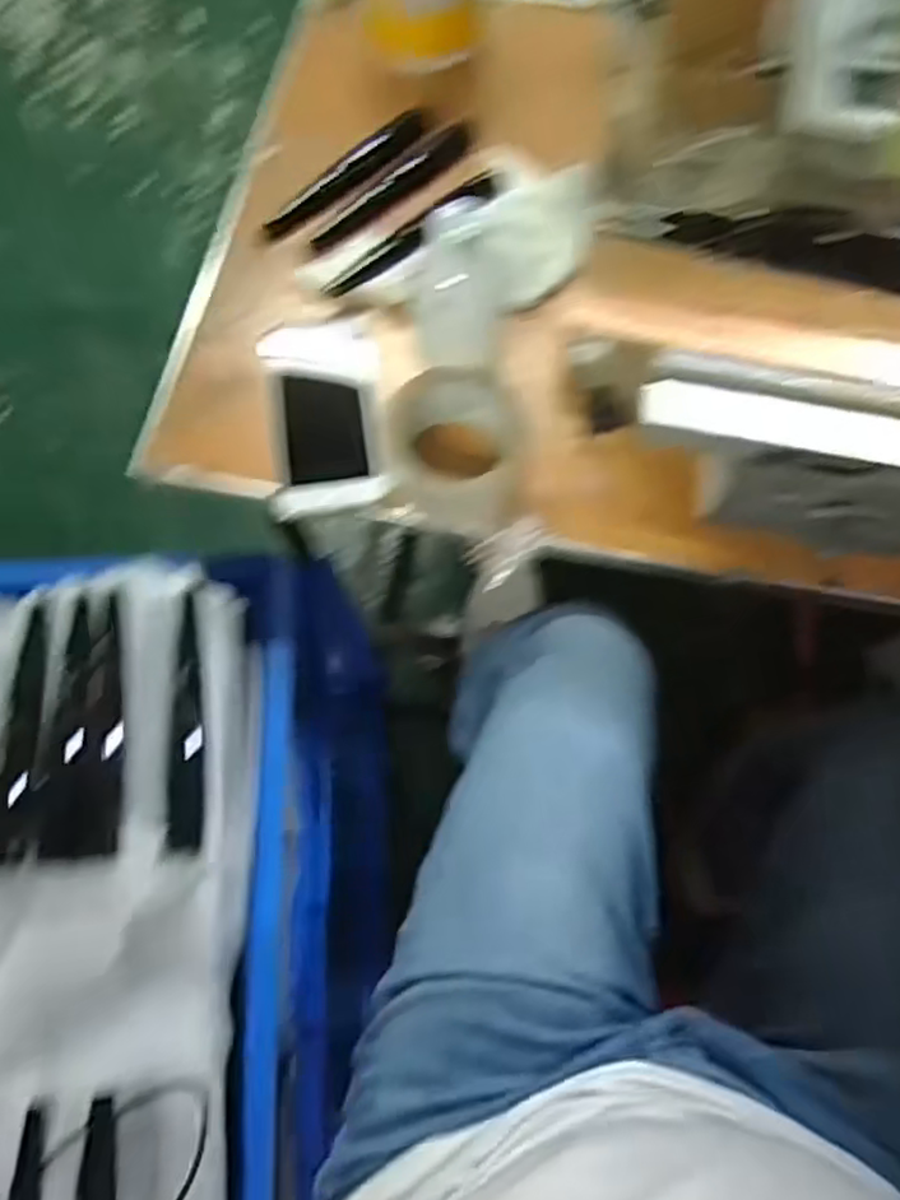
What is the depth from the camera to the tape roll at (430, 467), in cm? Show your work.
Edge pixels: (453, 370), (453, 535)
Physical size across the view ≈ 11.4 cm
Size in the image = 535 − 370 = 165 px
Focal length ≈ 800 px
Distance from the camera = focal length × physical size ÷ size in the image = 800 × 11.4 ÷ 165 = 55.3 cm
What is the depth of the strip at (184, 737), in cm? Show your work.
Edge pixels: (186, 594), (186, 852)
Physical size across the view ≈ 17.6 cm
Size in the image = 852 − 594 = 258 px
Distance from the camera = focal length × physical size ÷ size in the image = 800 × 17.6 ÷ 258 = 54.6 cm
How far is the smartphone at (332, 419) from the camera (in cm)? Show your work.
Edge pixels: (314, 323), (333, 512)
Physical size across the view ≈ 13.8 cm
Size in the image = √((333 − 314)² + (512 − 323)²) = 190 px
Distance from the camera = focal length × physical size ÷ size in the image = 800 × 13.8 ÷ 190 = 58.1 cm
